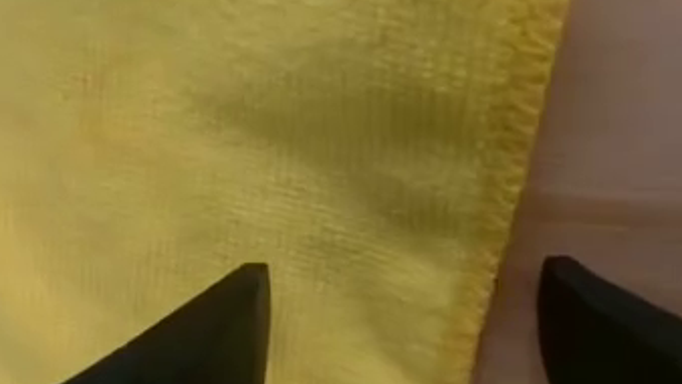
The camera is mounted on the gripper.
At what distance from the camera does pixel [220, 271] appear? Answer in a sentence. It's roughly 12.2 cm from the lens.
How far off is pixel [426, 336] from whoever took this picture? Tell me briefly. 11.1 cm or so.
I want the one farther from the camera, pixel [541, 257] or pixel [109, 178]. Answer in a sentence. Pixel [109, 178] is further.
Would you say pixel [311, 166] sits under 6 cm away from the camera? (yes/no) no
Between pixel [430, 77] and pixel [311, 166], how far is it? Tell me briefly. About 2.6 cm.
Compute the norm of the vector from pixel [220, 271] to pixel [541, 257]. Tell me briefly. Close to 5.7 cm.
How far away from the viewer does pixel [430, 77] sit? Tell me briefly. 9.7 cm.
